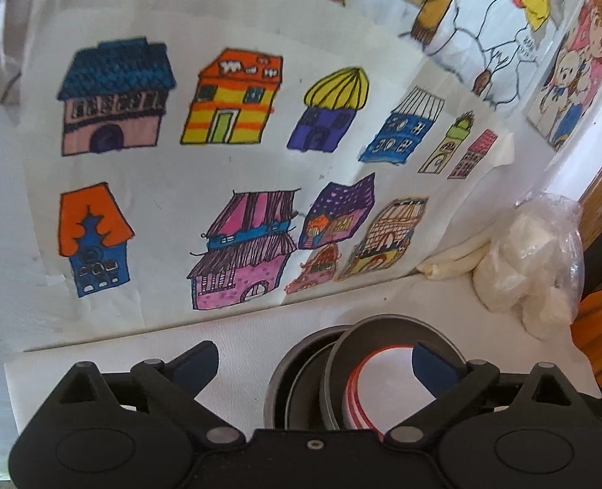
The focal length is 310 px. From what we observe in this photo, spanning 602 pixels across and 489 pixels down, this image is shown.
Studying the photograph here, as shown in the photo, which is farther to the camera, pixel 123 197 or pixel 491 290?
pixel 491 290

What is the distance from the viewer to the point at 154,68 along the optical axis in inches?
3.91

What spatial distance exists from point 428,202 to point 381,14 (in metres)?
0.195

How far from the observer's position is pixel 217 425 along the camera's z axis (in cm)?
6.0

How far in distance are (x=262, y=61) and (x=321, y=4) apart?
0.038m

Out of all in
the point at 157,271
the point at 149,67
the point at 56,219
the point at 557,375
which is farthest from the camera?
the point at 157,271

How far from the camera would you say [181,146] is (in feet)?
0.434

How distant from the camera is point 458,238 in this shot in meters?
0.385

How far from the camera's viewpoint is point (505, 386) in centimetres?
7.5

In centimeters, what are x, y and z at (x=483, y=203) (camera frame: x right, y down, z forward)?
(23.3, -5.7, 35.3)

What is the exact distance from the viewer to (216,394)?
0.652 feet

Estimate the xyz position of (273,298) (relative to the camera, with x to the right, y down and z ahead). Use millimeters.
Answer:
(-24, 47, 272)

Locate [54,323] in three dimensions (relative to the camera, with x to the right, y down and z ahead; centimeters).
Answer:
(-16.9, 4.9, 15.9)

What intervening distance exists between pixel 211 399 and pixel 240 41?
0.700ft

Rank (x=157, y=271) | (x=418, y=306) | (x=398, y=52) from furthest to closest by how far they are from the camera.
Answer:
(x=418, y=306) > (x=157, y=271) > (x=398, y=52)

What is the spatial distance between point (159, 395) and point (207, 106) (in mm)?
114

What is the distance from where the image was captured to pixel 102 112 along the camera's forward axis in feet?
0.327

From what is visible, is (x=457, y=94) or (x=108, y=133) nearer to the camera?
(x=108, y=133)

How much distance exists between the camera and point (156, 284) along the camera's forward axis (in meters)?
0.189

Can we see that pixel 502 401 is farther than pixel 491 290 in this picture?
No

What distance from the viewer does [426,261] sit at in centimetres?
36.7

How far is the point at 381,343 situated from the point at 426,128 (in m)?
0.158

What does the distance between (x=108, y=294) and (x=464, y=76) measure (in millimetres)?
280
